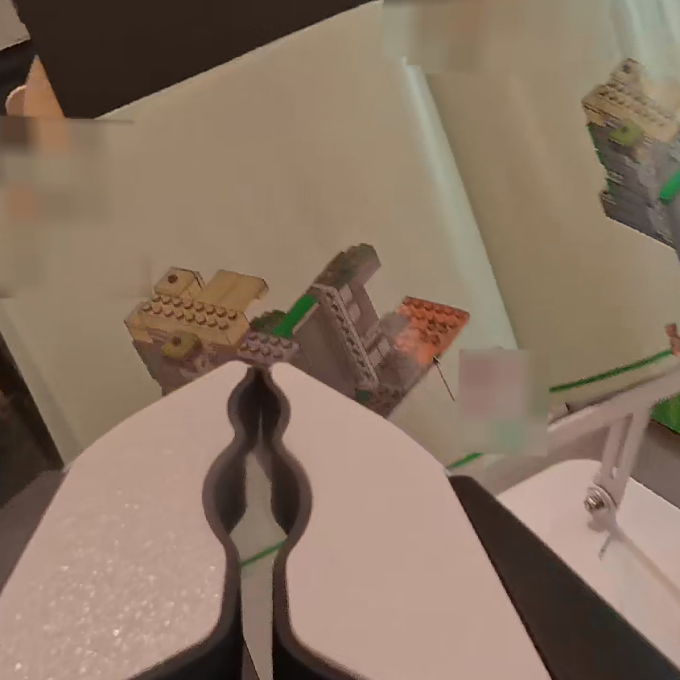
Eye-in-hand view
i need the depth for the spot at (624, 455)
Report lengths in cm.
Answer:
The depth is 40.3 cm.
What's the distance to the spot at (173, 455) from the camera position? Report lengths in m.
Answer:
Depth: 0.094 m.
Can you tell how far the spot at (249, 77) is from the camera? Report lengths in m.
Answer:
Its depth is about 0.247 m.
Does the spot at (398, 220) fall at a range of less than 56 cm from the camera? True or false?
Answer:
True.
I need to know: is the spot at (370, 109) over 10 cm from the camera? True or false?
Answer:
True.
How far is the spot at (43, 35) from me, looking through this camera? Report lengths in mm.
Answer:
Maybe 238 mm.
